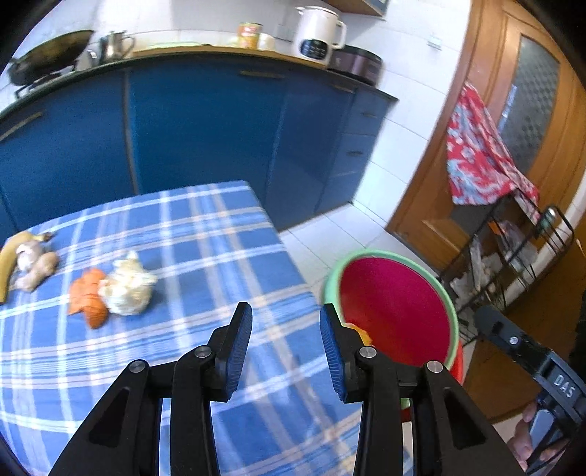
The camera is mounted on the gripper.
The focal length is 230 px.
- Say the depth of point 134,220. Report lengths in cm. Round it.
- 28 cm
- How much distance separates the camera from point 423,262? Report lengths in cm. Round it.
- 122 cm
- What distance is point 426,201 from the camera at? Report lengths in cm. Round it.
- 108 cm
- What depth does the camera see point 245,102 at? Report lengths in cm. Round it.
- 53 cm
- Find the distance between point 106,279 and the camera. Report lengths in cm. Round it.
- 16 cm
